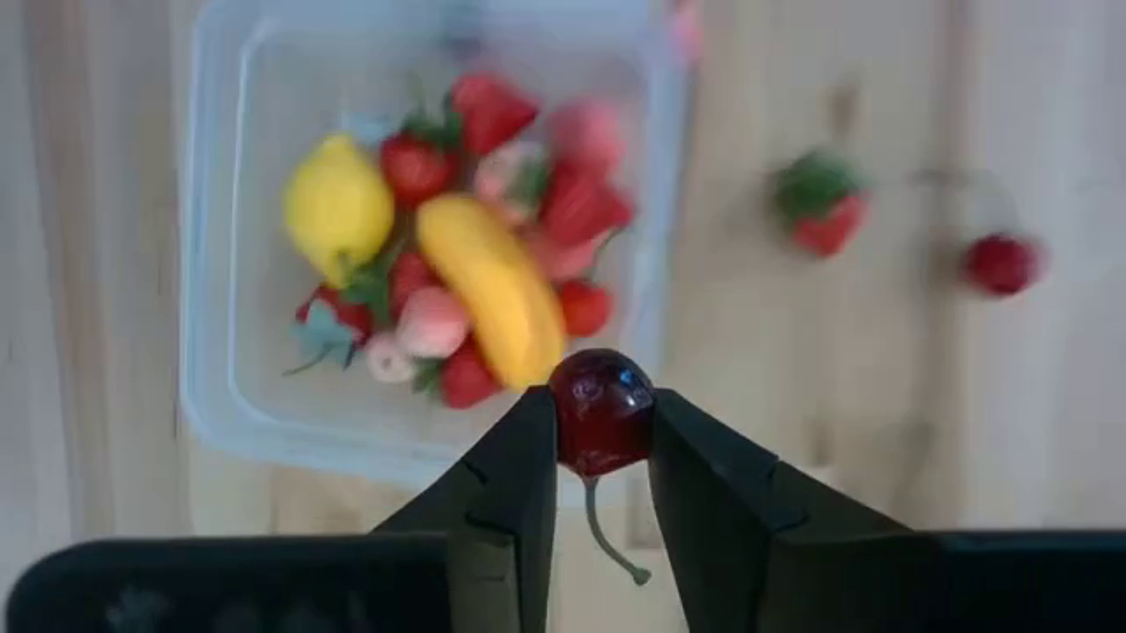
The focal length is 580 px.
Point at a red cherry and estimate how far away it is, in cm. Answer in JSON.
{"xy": [1003, 255], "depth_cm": 21.7}
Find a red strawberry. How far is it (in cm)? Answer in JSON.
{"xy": [495, 108], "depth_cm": 22.5}
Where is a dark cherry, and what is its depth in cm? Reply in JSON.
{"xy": [600, 385], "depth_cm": 10.1}
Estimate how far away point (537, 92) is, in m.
0.25
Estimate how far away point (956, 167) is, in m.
0.23
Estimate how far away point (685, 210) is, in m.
0.25
